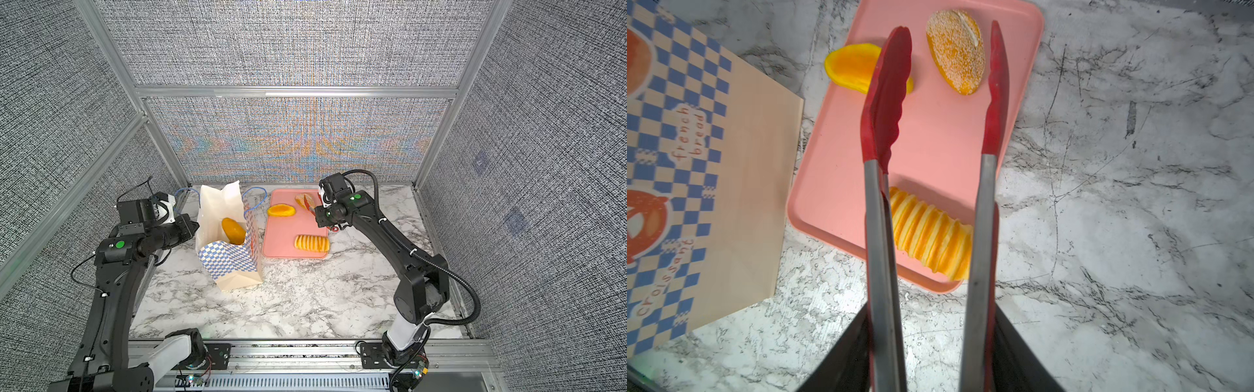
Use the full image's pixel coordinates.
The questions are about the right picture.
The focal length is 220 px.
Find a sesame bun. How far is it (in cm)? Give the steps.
Position in the image: (956, 56)
Opposite edges: (933, 59), (983, 43)
Size in the image = sqrt((983 - 933)**2 + (59 - 43)**2) = 52 px
Real size ~ 6.3 cm
Depth = focal length * real size / size in the image = 220 * 6.3 / 52 = 26.7 cm
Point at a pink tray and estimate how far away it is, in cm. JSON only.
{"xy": [932, 142], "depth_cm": 30.5}
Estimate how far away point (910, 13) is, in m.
0.33
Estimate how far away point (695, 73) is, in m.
0.21
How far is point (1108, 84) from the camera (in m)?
0.28
